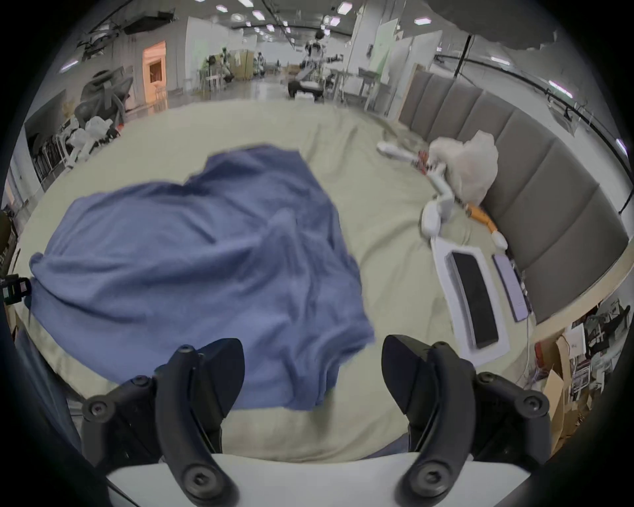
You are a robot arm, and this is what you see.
How far does the tablet at <474, 299> lie from the point of view of this shot? No need to be exact. Write numbers in words.
Eight inches.
Find which of the surface at <439, 200> and the surface at <173, 344> lies farther from the camera.
The surface at <439, 200>.
I'd like the distance from the camera to the surface at <336, 132>. No need to be exact. Write numbers in words.
Nineteen inches.
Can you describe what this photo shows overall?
Two black grippers reach over a bed-like surface with a pale green sheet, where a rumpled blue cloth is spread out. Some small items lie on the right beside a grey padded panel. Behind it is a large, bright indoor space with ceiling lights and various equipment.
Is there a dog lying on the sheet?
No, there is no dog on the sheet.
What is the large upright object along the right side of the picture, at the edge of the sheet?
A grey padded headboard
